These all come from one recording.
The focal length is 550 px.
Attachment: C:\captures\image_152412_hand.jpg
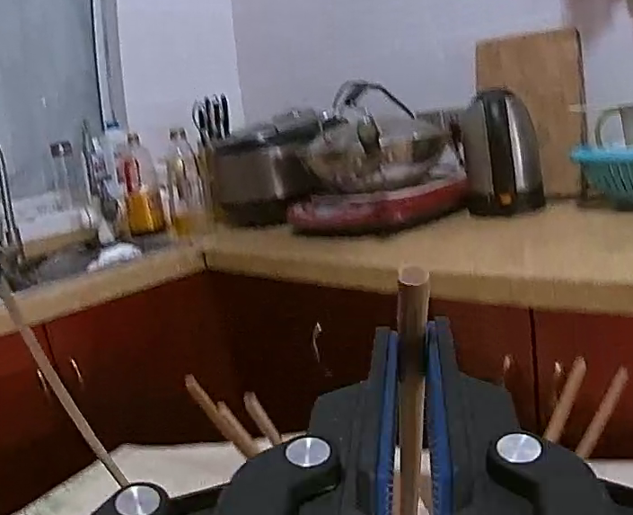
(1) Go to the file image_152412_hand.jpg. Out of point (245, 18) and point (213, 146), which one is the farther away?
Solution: Comparing point (213, 146) and point (245, 18), the more distant object is point (245, 18).
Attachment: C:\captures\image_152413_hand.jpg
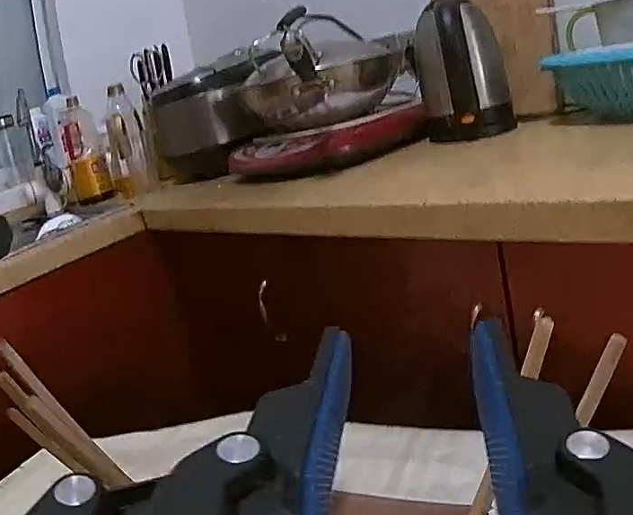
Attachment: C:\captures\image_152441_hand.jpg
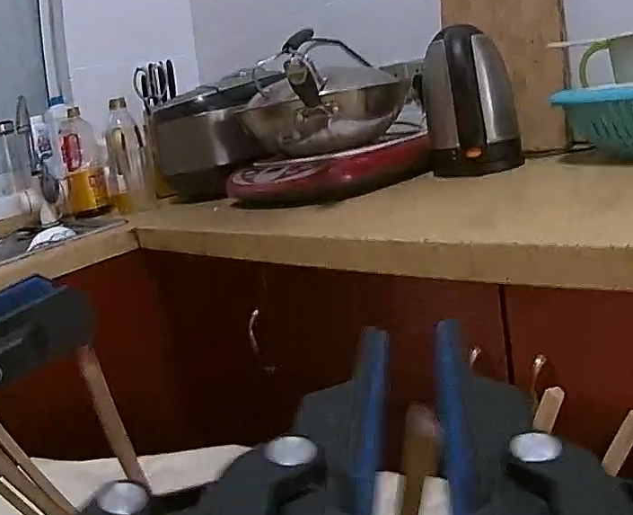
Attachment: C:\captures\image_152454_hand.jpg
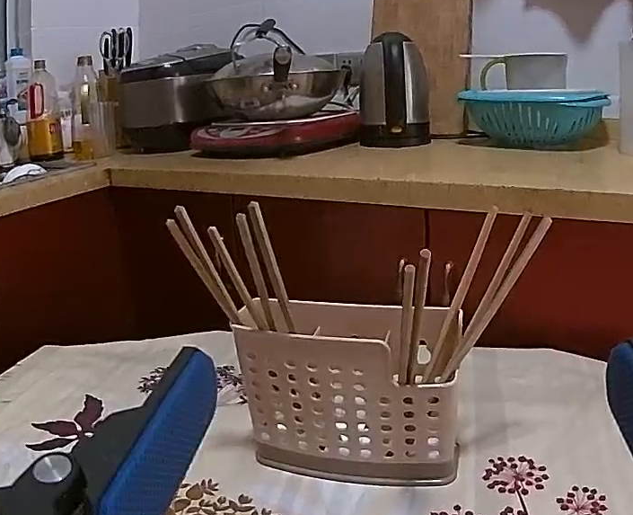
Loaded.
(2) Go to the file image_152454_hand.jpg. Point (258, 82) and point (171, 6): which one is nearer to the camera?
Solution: Comparing point (258, 82) and point (171, 6), the smaller distance from the camera belongs to point (258, 82).
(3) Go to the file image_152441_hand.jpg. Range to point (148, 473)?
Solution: The depth of point (148, 473) is 558 mm.
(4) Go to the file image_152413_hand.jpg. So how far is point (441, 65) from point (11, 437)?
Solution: The vector from point (441, 65) to point (11, 437) has a length of 947 mm.
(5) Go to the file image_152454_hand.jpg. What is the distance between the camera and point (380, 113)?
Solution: The z-distance from the camera to point (380, 113) is 1046 mm.
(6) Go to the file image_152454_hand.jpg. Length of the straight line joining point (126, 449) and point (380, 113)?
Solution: The Euclidean distance from point (126, 449) to point (380, 113) measures 1019 mm.
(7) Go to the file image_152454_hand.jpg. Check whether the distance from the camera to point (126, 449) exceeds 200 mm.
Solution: No
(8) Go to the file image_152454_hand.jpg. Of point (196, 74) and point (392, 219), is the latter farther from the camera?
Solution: No
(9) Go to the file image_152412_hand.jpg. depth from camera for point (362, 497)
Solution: The camera is separated from point (362, 497) by 78 mm.
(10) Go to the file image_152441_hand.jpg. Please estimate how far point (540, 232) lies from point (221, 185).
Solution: In the real scene, point (540, 232) and point (221, 185) are separated by 745 mm, point to point.
